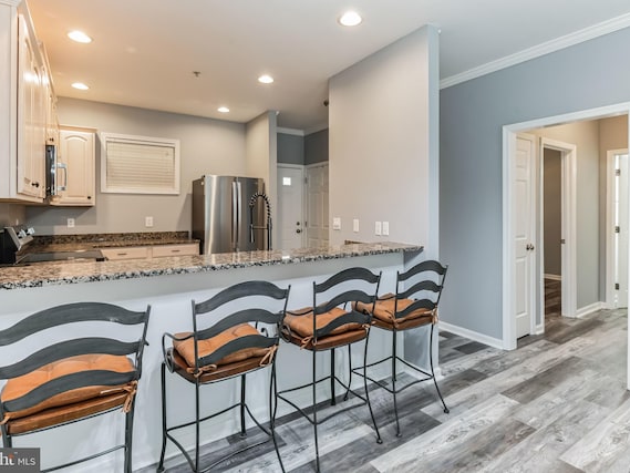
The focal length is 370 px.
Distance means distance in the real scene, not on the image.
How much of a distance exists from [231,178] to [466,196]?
285 cm

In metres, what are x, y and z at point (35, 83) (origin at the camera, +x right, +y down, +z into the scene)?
(-1.89, -1.04, 2.50)

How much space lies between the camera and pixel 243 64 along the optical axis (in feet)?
11.6

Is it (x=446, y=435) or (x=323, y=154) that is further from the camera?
(x=323, y=154)

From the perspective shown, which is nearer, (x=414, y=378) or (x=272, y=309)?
(x=272, y=309)

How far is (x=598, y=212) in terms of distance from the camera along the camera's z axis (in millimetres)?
4788

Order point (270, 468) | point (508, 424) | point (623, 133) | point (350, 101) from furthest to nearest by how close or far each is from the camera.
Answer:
point (623, 133), point (350, 101), point (508, 424), point (270, 468)

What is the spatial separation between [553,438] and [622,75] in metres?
2.60

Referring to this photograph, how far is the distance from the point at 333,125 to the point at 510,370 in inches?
111

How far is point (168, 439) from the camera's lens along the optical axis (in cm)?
203

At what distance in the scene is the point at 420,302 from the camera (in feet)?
7.56

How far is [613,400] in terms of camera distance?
2.61 meters

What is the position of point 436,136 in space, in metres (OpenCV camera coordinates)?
(0.97, -0.79, 2.91)

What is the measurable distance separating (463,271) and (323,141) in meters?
3.14

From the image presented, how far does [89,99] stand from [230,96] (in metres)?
1.79

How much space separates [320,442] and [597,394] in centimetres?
212

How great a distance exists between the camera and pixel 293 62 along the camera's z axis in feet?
11.4

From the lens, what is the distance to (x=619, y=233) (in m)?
4.76

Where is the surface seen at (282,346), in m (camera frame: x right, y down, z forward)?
(-0.21, 0.73, 2.43)

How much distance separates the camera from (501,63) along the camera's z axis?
3.42m

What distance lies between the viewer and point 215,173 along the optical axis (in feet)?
18.3

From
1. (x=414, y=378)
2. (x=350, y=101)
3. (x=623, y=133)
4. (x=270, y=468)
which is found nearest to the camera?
(x=270, y=468)

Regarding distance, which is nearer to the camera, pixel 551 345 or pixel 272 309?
pixel 272 309
